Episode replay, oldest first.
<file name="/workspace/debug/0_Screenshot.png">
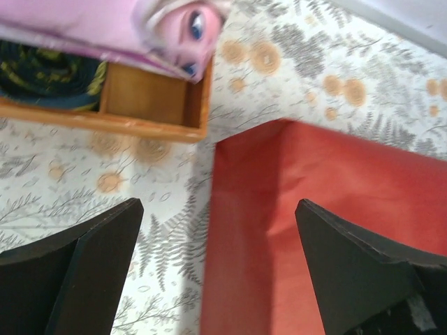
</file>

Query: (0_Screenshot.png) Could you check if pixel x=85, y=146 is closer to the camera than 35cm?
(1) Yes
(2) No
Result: (1)
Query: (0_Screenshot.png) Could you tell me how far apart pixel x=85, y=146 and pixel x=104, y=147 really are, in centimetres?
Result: 1.6cm
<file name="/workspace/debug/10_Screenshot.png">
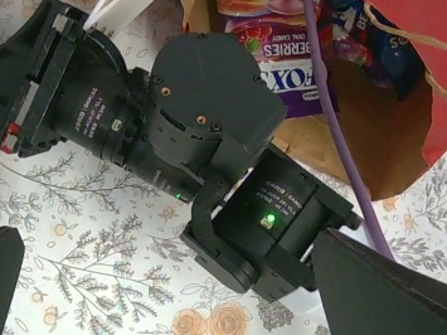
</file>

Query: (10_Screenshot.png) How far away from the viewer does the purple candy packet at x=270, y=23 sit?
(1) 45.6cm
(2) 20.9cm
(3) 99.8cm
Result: (1)
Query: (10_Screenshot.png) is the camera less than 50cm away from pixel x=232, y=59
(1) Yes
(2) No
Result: (1)
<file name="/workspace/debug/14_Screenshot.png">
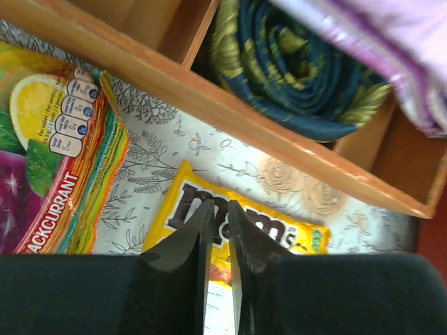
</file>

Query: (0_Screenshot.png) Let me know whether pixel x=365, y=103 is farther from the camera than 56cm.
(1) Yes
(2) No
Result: (2)
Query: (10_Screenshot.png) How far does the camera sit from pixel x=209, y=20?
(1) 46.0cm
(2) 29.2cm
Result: (1)
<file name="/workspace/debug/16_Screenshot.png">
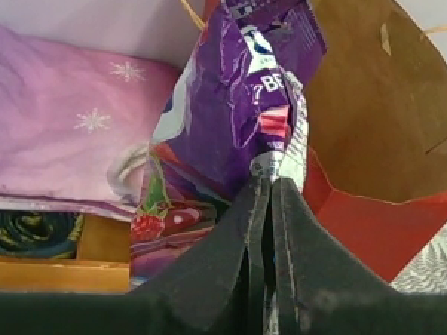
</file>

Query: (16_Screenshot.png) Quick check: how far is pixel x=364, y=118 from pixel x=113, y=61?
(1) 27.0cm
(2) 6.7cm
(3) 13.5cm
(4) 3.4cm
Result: (1)
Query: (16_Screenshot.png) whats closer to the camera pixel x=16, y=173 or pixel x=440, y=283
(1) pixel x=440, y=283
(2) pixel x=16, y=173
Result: (2)
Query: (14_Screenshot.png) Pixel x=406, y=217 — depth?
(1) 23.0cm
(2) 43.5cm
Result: (1)
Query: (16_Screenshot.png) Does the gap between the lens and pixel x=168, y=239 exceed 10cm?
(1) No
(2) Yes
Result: (2)
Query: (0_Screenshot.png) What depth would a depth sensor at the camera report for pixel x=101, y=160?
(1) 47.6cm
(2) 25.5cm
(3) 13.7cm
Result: (2)
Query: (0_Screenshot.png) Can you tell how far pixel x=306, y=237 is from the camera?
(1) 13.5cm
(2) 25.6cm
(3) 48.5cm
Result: (1)
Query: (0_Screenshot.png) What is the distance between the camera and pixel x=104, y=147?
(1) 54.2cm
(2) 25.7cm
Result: (2)
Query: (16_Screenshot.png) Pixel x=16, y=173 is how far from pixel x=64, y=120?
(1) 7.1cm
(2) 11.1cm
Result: (1)
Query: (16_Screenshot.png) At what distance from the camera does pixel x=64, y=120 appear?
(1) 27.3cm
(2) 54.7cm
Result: (2)
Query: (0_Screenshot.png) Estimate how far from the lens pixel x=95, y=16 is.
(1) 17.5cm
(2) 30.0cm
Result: (1)
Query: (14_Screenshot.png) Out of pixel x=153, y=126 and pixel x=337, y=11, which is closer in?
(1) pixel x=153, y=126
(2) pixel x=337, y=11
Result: (2)
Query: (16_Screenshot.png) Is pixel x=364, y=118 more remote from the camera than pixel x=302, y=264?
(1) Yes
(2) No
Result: (1)
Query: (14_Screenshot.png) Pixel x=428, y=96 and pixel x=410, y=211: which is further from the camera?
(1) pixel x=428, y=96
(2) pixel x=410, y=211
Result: (2)
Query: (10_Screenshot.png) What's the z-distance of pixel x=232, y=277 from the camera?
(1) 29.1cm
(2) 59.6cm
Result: (1)
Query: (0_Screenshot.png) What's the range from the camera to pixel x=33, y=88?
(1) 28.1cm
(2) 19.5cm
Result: (2)
